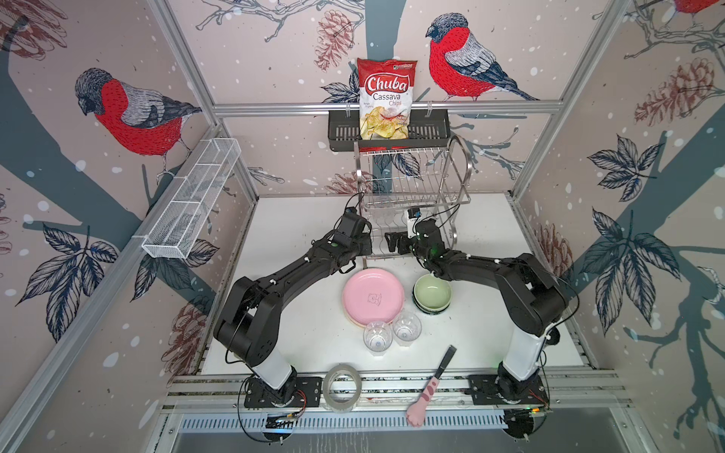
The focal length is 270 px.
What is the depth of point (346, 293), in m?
0.918
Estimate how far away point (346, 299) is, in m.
0.897
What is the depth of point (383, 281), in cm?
93.0
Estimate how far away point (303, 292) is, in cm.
56.5
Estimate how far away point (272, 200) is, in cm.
125.2
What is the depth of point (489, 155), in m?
1.140
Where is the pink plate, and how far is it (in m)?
(371, 295), 0.908 m
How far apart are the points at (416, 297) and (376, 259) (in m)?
0.192
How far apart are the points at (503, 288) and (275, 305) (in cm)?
41.4
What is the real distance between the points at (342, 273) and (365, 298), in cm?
21.7
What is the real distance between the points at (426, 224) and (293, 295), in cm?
41.2
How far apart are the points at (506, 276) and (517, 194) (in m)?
0.877
